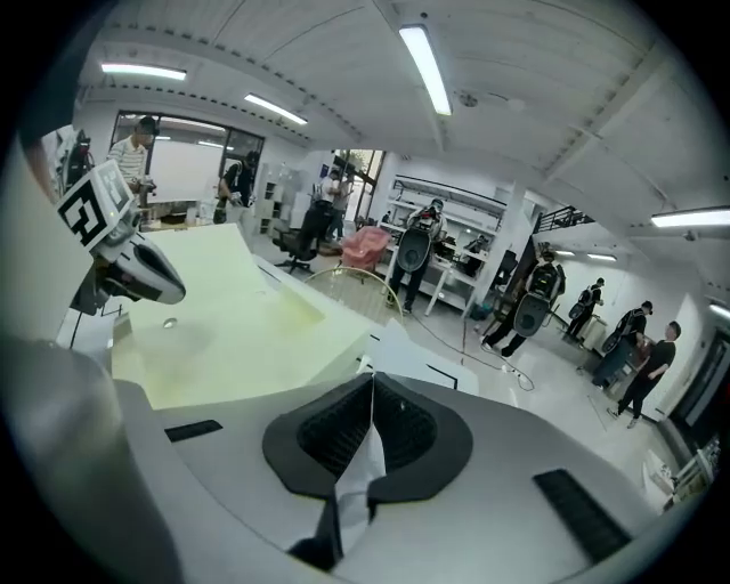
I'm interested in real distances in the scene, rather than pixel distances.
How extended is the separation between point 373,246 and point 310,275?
1083mm

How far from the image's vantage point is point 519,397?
1.203 m

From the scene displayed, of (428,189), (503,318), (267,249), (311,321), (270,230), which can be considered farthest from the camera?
(270,230)

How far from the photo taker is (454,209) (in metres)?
6.264

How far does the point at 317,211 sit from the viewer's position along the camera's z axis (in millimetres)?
1811

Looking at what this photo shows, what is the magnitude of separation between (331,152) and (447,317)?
5.578 m

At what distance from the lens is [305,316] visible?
309mm

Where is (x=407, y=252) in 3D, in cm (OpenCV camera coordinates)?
(34.5, -41.4, 173.8)

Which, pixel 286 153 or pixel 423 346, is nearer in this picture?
pixel 423 346

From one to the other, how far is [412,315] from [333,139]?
14.254 ft

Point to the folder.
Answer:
(229,319)

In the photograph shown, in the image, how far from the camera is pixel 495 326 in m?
2.226

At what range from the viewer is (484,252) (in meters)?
2.323

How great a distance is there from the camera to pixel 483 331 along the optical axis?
2.261 m

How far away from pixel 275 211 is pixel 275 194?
1.360 feet

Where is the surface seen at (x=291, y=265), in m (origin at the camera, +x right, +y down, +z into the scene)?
(-1.160, -0.383, 2.250)

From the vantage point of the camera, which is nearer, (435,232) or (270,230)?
(435,232)

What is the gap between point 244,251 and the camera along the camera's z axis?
1.262 feet
